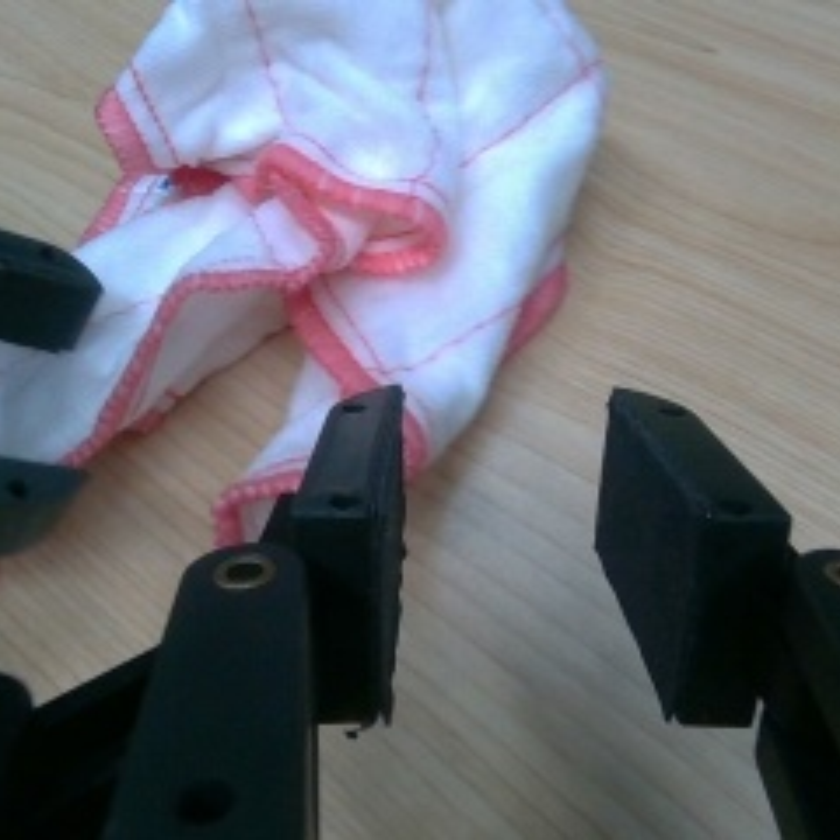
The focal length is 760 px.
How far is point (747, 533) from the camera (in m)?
0.072
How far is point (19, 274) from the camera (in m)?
0.151
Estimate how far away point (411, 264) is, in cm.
16.7
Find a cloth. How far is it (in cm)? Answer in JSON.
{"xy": [351, 138], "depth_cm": 16.8}
